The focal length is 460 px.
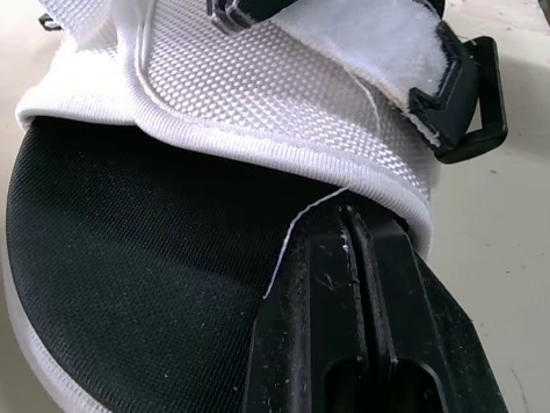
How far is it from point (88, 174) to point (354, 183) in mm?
60

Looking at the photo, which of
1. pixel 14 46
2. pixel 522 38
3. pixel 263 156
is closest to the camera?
pixel 263 156

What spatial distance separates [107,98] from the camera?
0.315ft

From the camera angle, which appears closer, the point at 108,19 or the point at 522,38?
the point at 108,19

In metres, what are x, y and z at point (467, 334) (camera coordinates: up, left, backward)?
(-0.017, -0.026, -0.061)

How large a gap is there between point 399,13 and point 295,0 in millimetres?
28

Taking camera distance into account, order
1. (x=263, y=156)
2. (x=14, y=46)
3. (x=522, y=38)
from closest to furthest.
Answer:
(x=263, y=156) → (x=14, y=46) → (x=522, y=38)

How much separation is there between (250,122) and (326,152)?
0.052 ft

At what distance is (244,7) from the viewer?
80 millimetres

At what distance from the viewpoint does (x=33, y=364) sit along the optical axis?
91 millimetres

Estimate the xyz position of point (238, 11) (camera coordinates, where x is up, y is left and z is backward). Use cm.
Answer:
(3.5, 0.6, -8.0)

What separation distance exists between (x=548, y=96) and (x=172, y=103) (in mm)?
214

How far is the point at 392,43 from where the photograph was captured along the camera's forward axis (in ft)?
0.31

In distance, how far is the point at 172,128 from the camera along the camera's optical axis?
3.41 inches

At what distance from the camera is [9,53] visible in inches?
7.13

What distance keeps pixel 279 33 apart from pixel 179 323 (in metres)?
0.06

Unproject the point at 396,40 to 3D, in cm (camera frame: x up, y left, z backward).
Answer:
(3.6, -2.6, -9.6)

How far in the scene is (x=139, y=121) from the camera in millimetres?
90

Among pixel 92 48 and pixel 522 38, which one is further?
pixel 522 38

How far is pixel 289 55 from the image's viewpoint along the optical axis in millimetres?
93

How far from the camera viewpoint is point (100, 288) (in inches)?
3.53

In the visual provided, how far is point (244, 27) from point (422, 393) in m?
0.07
